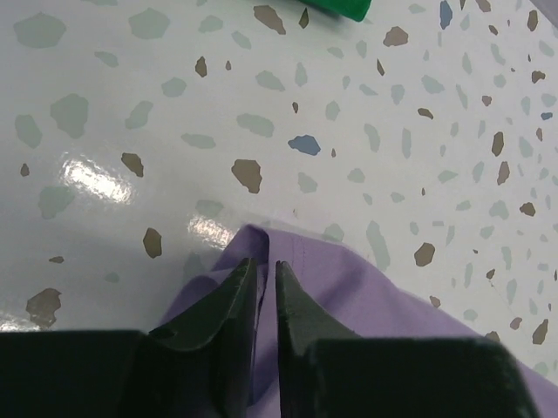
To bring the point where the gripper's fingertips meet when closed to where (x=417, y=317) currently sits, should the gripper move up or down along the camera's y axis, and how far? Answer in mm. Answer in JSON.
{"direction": "down", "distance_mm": 41}

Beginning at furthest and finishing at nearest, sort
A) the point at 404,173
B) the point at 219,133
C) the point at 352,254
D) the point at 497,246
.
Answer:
the point at 497,246, the point at 404,173, the point at 352,254, the point at 219,133

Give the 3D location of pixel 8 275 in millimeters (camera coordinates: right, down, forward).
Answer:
(-113, 26, 137)

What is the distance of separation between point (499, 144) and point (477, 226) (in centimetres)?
6.8

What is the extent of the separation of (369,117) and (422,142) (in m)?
0.045

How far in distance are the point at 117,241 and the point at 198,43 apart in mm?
105

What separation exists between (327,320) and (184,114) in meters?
0.127

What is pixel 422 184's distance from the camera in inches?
8.91

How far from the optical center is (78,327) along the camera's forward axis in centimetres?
14.6

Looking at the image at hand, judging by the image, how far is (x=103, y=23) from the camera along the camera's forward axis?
0.506 feet

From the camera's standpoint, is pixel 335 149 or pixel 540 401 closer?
pixel 335 149

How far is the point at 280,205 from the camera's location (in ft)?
0.608

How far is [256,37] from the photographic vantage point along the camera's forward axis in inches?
7.23

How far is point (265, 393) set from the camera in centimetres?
16.7

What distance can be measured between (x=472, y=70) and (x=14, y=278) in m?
0.305

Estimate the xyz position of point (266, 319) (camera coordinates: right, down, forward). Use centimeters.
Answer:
(-0.9, 5.5, 17.4)

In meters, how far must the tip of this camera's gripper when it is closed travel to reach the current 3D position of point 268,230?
0.035

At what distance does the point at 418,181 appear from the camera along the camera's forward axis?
0.225m

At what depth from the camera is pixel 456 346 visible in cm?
3.3

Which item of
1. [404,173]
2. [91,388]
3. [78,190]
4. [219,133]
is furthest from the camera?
[404,173]

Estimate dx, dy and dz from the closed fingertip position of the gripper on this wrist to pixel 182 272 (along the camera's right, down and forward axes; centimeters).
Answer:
(-4.1, 0.5, 1.6)

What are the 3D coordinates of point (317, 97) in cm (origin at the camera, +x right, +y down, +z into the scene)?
(1.9, -6.6, 19.7)

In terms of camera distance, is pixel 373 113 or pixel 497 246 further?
pixel 497 246

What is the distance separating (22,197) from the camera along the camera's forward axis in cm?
14.0

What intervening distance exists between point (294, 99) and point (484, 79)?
16.4 centimetres

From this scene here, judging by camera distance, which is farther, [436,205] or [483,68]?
[483,68]

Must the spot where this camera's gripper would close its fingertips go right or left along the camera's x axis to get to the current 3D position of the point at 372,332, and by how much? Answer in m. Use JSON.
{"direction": "right", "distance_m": 0.059}
